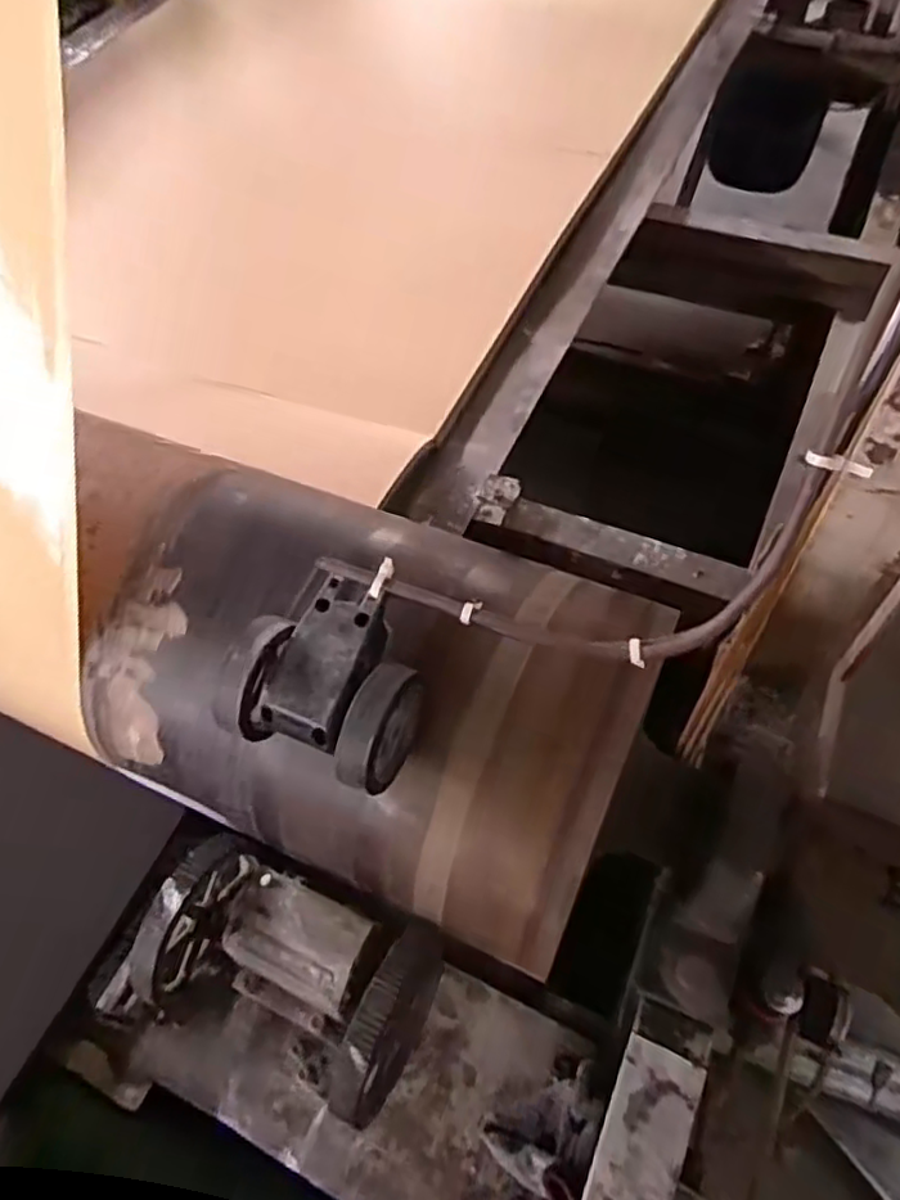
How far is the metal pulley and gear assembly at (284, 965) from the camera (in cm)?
45.7
